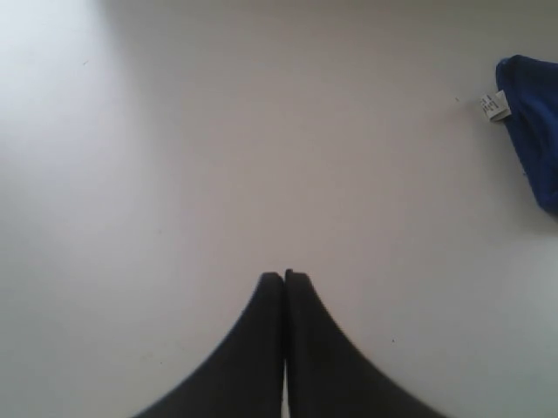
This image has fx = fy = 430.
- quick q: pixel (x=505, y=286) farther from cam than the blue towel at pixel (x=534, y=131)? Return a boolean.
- false
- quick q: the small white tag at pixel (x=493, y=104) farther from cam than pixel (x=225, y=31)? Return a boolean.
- false
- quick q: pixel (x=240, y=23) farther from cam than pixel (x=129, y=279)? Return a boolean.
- true
